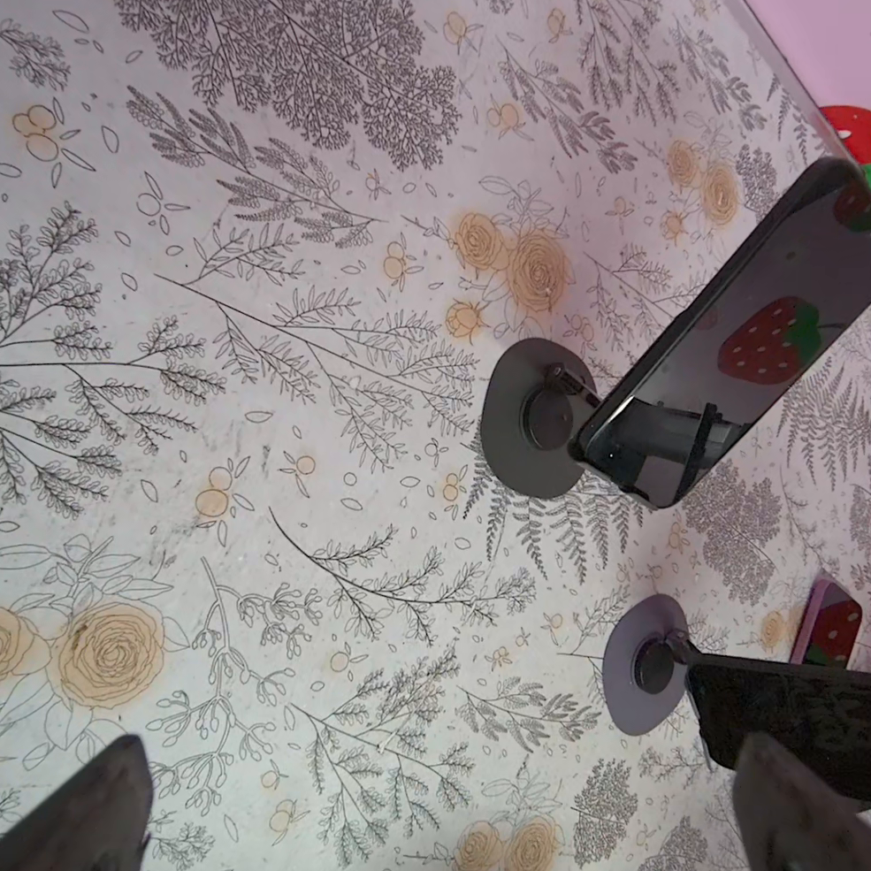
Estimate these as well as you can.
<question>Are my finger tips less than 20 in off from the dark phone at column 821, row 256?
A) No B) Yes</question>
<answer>B</answer>
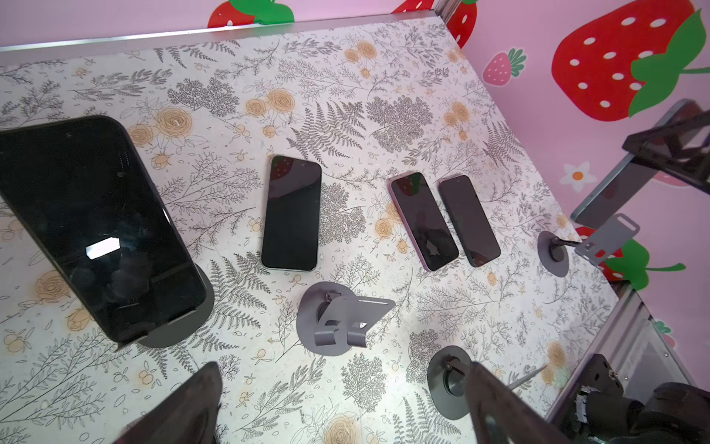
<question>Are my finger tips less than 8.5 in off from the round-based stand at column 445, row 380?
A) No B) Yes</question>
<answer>A</answer>
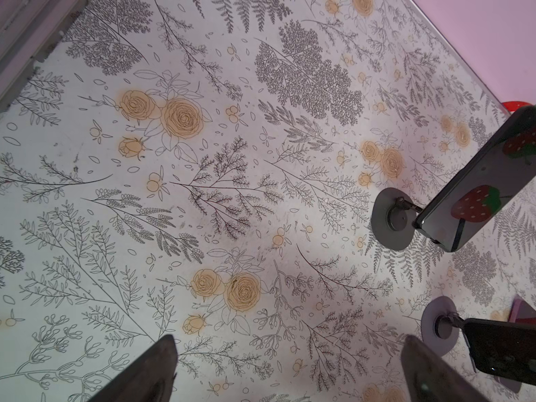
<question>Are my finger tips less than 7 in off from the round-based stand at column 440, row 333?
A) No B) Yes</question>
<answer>A</answer>
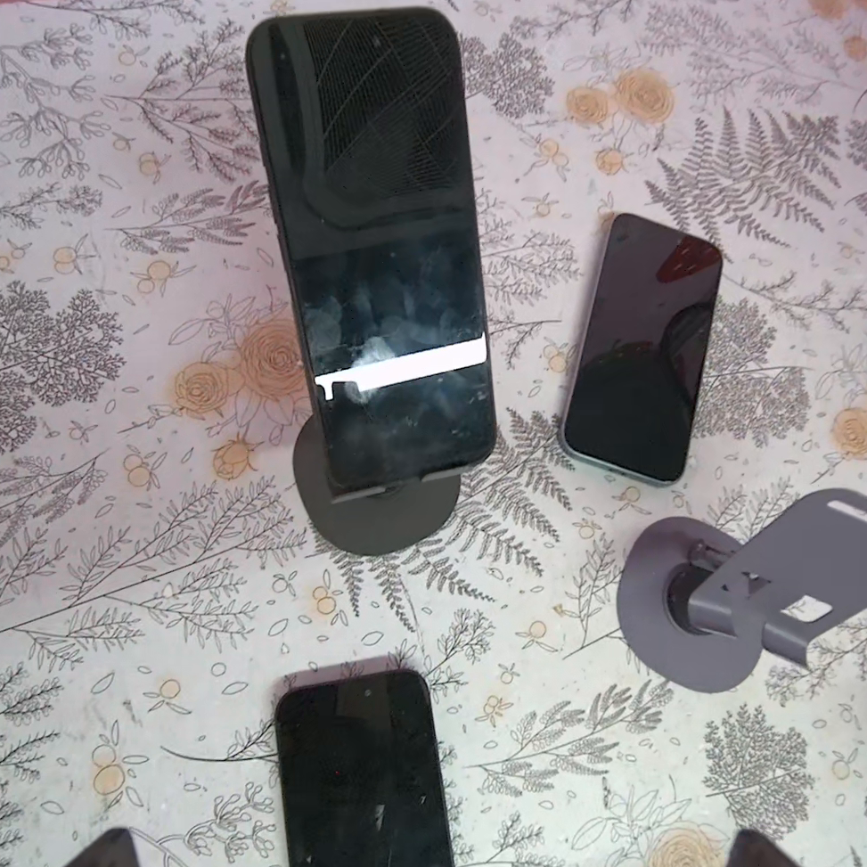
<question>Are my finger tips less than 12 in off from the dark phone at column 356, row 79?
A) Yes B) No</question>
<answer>A</answer>
